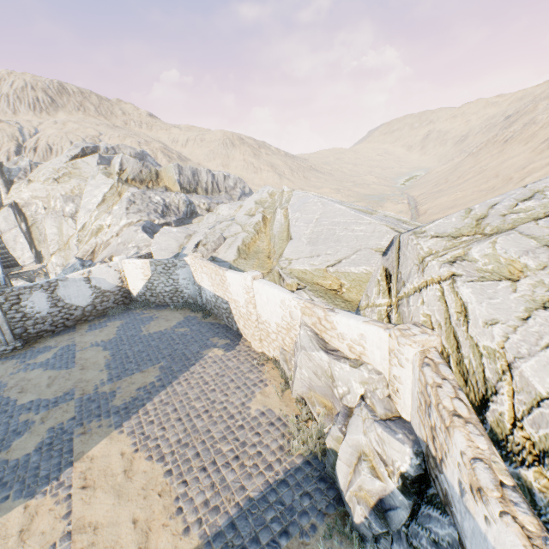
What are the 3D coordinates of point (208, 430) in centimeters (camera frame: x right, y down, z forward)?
(-187, 438, 772)

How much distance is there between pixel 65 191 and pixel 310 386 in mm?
44227

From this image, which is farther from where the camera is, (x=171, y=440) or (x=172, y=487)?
(x=171, y=440)

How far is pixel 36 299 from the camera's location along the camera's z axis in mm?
14656

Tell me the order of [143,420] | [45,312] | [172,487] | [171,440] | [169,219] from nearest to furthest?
[172,487] → [171,440] → [143,420] → [45,312] → [169,219]

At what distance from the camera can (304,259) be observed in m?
12.5

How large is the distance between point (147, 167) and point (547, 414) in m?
41.1

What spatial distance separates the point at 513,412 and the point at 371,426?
228cm

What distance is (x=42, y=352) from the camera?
1342cm

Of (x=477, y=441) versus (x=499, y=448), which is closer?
(x=477, y=441)

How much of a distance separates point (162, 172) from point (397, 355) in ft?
129

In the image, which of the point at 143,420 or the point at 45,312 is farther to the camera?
the point at 45,312

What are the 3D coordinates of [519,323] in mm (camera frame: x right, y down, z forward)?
(4193, 844, 4699)

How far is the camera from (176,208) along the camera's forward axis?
3095 cm

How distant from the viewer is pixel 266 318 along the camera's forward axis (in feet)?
33.3

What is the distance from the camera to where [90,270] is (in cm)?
1645

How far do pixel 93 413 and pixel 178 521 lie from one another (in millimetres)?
5116

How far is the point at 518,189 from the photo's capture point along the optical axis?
780cm

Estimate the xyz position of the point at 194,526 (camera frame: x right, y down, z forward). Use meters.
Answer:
(-1.60, 5.04, 5.49)

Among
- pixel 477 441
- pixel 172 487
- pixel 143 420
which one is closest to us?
pixel 477 441

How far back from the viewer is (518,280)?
547 cm

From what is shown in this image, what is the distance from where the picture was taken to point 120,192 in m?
33.7

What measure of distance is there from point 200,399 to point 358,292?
662cm
